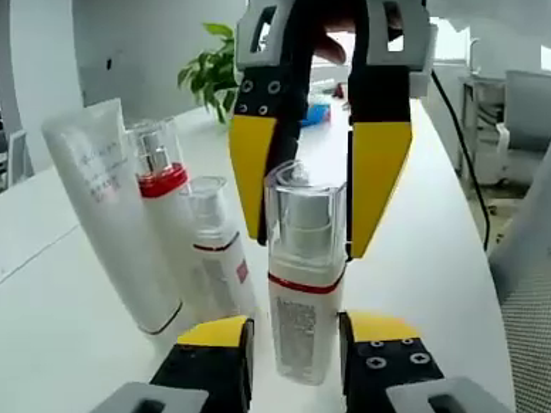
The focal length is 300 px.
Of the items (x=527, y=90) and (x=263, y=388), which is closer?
(x=263, y=388)

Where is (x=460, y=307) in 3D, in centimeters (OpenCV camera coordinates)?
(15.3, 8.9, 20.9)

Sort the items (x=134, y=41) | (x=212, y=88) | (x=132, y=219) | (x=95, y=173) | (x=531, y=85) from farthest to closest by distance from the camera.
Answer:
1. (x=134, y=41)
2. (x=531, y=85)
3. (x=212, y=88)
4. (x=132, y=219)
5. (x=95, y=173)

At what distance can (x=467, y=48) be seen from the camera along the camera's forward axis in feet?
5.465

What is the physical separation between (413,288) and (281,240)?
0.194 m

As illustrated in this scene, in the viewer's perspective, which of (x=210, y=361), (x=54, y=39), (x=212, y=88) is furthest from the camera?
(x=54, y=39)

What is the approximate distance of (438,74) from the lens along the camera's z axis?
1.878 metres

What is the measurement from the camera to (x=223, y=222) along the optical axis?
7.82 inches

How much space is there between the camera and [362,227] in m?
0.096

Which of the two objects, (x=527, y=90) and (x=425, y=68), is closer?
(x=425, y=68)

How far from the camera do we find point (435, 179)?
42.7 centimetres

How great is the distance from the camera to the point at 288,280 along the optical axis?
108mm

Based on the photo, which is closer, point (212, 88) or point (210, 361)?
point (210, 361)

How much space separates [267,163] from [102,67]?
3733mm

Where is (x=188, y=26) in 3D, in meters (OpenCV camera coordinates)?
(-0.849, -1.648, 2.363)

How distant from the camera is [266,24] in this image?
0.387 feet

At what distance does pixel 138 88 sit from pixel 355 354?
3.349m

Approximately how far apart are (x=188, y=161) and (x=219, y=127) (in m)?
0.351

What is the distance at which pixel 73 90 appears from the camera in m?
2.293

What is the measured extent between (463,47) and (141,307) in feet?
8.247

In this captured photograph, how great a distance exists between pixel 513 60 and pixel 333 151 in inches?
85.91

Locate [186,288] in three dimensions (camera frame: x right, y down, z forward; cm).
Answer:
(-7.0, 6.5, 22.4)

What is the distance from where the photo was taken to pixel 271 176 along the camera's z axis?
0.107 metres
